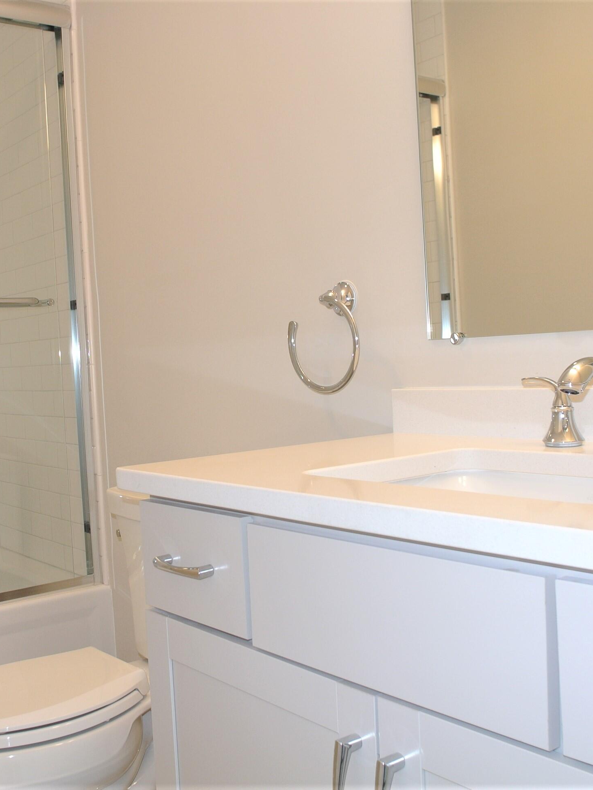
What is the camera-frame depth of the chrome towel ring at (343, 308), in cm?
165.6
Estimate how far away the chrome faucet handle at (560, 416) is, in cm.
122.5
